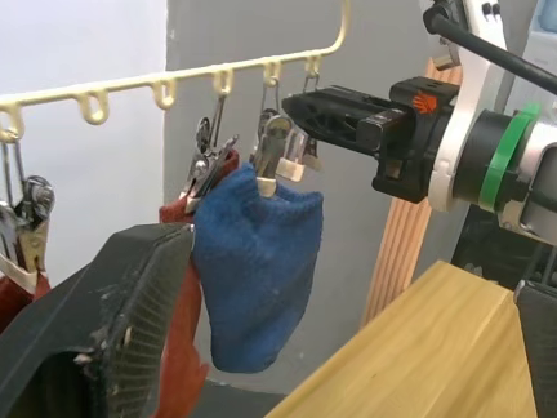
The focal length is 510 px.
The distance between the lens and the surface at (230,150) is 266 mm.
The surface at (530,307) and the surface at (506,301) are 477 mm apart.
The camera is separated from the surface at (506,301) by 524 mm.
